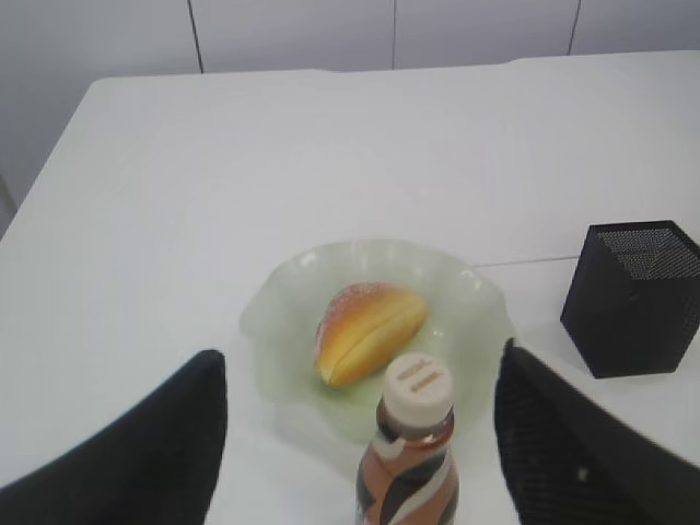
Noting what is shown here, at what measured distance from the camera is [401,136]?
802 millimetres

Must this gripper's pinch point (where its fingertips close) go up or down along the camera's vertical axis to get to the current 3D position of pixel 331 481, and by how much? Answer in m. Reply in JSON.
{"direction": "down", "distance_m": 0.135}

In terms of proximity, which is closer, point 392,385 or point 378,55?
point 392,385

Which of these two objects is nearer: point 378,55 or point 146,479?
point 146,479

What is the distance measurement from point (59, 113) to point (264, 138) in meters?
0.507

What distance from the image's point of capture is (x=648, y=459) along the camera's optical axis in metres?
0.076

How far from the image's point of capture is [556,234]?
1.993 feet

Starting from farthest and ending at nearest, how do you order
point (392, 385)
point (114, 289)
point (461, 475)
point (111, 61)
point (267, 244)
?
point (111, 61), point (267, 244), point (114, 289), point (461, 475), point (392, 385)

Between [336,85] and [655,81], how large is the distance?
1.852ft

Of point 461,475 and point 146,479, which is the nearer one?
point 146,479

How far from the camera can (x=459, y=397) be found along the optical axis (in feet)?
1.406

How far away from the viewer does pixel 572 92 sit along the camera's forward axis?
0.924m

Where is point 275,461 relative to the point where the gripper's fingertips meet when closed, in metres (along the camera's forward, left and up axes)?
(0.272, 0.057, -0.125)

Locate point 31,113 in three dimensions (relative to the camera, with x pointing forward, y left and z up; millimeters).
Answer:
(1040, 611, 250)

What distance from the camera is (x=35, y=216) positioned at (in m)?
0.641

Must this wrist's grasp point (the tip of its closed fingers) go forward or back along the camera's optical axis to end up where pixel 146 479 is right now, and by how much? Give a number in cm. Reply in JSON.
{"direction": "back", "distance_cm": 4.2}

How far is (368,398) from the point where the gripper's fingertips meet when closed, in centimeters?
32.4

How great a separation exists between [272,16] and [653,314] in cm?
83.5

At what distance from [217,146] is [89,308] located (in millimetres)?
337

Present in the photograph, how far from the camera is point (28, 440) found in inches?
16.01

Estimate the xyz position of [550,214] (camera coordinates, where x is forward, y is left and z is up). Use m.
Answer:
(0.638, -0.236, 0.034)

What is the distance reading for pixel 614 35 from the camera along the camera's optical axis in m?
1.087

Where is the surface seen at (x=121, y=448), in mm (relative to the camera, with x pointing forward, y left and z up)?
(79, 33, -30)

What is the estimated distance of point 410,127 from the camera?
826 mm

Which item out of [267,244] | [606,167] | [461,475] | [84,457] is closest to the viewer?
[84,457]

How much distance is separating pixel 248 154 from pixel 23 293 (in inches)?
13.21
